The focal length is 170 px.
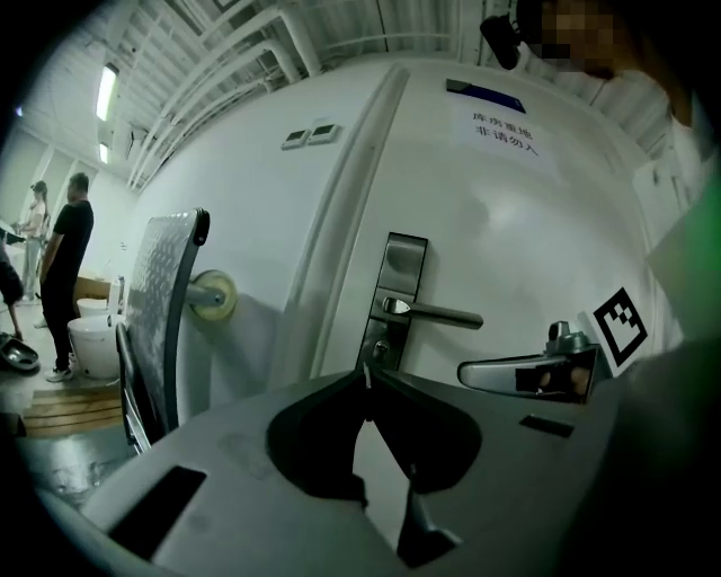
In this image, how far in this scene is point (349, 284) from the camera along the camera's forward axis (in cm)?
29.7

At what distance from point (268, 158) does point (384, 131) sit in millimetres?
405

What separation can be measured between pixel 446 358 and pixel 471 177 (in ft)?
1.16

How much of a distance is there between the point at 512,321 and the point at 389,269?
0.23m

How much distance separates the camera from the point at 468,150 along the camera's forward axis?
0.29 meters

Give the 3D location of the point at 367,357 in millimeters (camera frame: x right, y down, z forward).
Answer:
(7, 113, 262)

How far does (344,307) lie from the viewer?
29.4cm

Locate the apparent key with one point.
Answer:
[366, 375]

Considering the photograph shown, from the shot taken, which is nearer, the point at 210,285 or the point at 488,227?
the point at 488,227

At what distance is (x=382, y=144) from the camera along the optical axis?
0.34 meters

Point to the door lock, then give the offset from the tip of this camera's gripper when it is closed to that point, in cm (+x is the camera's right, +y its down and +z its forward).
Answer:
[381,352], offset (2.1, 4.8, 14.9)

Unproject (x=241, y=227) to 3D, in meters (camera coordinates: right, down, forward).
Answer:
(-0.364, -0.182, 0.431)

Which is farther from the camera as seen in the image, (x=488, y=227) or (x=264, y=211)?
(x=264, y=211)

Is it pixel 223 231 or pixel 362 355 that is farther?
pixel 223 231

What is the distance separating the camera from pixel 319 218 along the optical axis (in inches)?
13.46

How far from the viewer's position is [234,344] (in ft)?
1.23

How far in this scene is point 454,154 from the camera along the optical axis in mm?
292

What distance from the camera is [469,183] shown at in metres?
0.28

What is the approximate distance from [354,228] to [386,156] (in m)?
0.19
